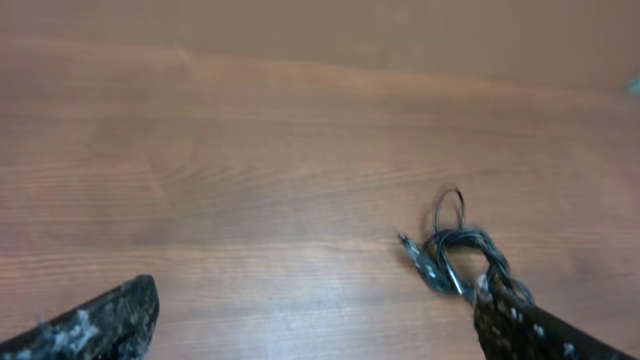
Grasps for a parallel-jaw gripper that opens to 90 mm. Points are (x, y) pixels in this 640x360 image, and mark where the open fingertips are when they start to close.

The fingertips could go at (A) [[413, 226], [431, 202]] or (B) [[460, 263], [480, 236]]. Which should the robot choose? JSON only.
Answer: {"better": "B", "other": "misses"}

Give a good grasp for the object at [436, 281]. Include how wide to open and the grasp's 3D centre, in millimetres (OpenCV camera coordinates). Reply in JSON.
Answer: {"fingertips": [[451, 227], [459, 256]], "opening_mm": 41, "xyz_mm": [175, 79, 422]}

